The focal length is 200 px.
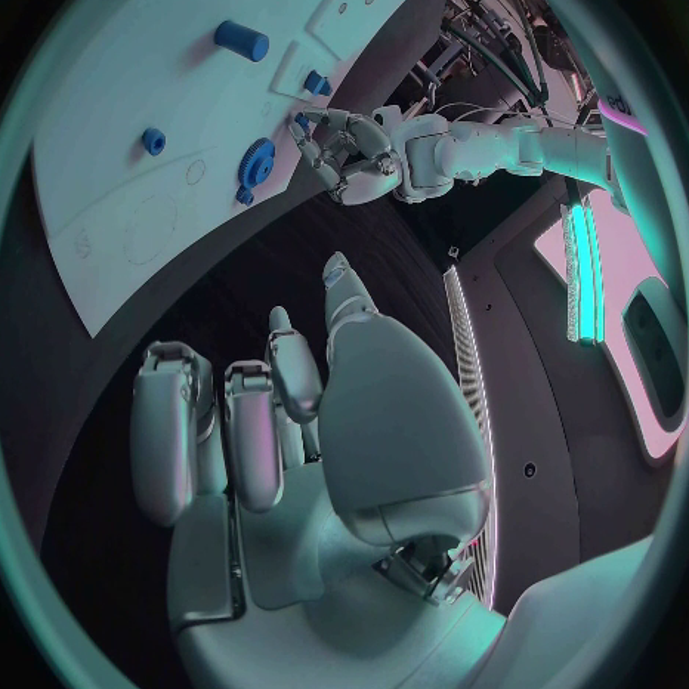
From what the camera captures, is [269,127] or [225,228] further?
[225,228]

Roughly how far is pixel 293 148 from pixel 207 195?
18.0cm

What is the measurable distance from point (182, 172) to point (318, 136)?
330mm

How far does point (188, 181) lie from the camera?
13.2cm

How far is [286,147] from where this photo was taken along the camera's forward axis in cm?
25.1

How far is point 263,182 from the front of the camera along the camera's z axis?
27.4 cm

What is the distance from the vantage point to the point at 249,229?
37.1 cm

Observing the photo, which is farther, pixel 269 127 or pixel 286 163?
pixel 286 163

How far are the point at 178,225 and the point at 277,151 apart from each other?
0.18 metres

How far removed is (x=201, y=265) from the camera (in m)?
0.27

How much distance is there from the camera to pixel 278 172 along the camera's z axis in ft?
0.96

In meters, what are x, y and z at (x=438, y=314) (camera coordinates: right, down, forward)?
(1.195, -0.306, 2.367)

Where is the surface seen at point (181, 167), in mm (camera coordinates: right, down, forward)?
(-145, -128, 113)

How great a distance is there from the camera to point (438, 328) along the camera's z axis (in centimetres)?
221.5

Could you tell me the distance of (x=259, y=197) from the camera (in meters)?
0.30

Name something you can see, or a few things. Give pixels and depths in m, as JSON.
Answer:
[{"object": "gear", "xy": [258, 163], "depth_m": 0.202}]

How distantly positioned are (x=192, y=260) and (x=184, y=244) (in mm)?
76
